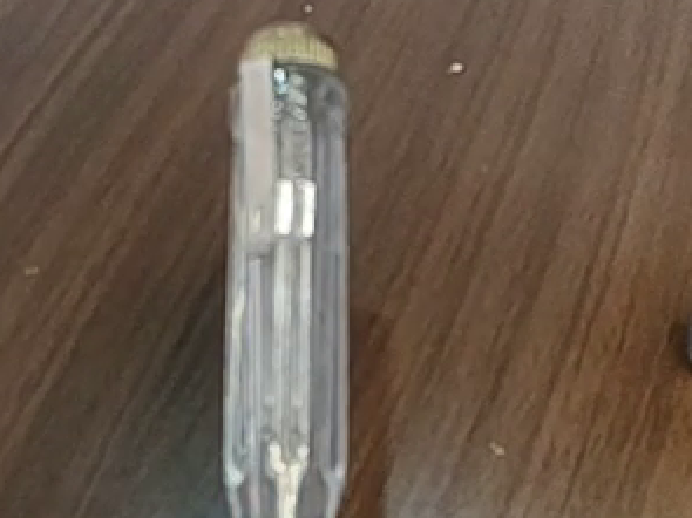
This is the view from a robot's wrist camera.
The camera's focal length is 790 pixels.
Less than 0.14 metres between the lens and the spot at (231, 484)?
Yes.
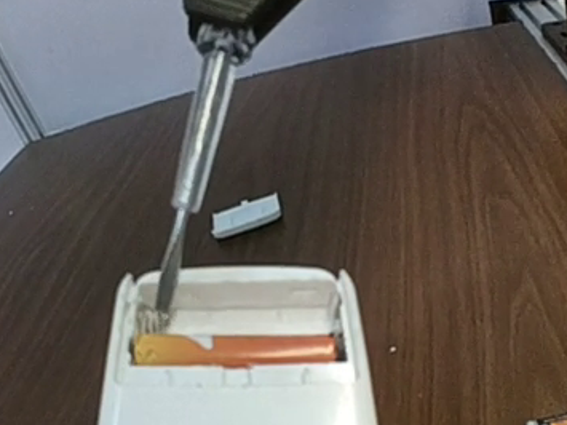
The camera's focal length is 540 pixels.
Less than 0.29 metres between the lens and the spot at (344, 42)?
No.
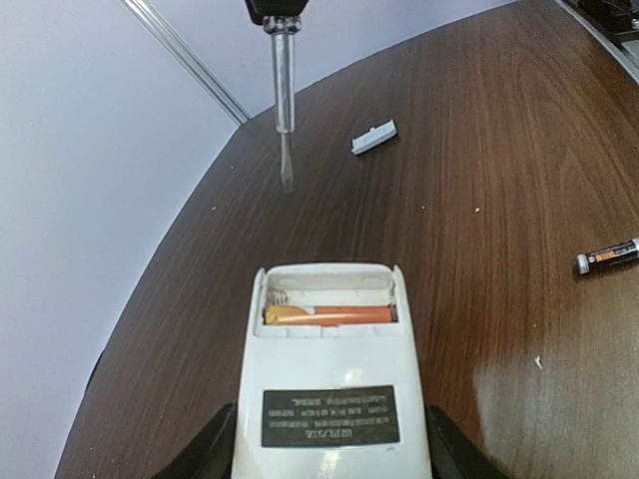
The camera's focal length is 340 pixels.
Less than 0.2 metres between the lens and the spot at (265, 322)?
Yes.
